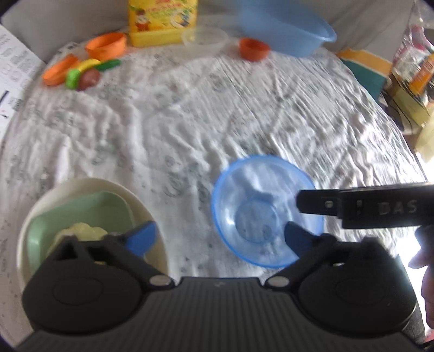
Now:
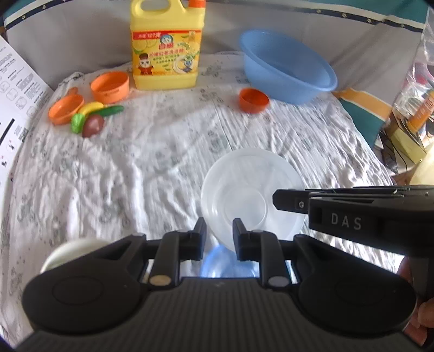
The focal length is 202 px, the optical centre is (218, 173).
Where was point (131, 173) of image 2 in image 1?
[129, 112]
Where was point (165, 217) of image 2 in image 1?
[166, 150]
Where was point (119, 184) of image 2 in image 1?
[115, 124]
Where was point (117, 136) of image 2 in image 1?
[114, 84]
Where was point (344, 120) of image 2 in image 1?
[346, 74]
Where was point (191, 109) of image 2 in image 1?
[190, 57]
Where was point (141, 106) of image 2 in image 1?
[139, 58]
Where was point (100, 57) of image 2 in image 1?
[95, 26]
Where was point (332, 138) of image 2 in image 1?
[337, 86]
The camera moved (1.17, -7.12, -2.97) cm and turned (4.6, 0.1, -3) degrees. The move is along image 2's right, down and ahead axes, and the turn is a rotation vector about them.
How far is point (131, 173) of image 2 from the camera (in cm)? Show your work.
Same point in image 1: (129, 112)
Lens distortion: too large to triangulate
Depth by eye ≈ 29.3 cm
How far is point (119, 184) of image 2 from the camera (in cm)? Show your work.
Same point in image 1: (115, 124)
Lens distortion: too large to triangulate
Depth by eye ≈ 28.0 cm
